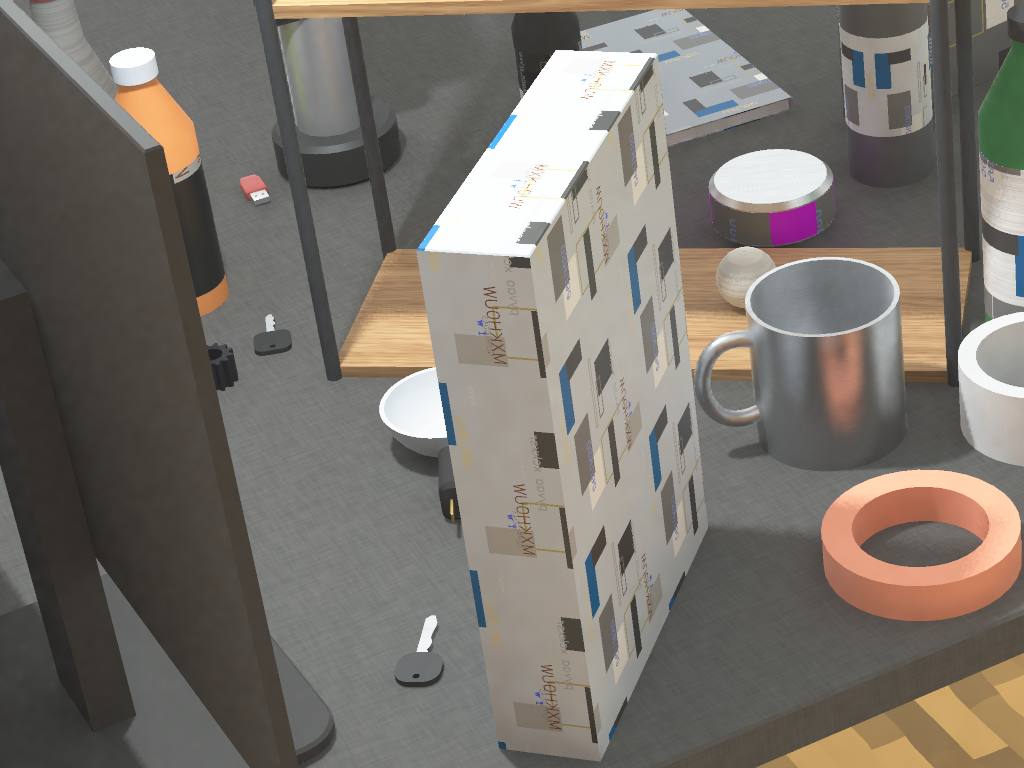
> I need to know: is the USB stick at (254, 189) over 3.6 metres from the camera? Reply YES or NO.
NO
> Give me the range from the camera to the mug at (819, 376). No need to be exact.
~1.6 metres
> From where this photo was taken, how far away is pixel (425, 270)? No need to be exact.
~1.3 metres
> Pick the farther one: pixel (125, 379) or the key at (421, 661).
The key at (421, 661)
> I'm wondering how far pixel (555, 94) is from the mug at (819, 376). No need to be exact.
~0.3 metres
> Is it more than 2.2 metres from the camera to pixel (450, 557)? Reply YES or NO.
NO
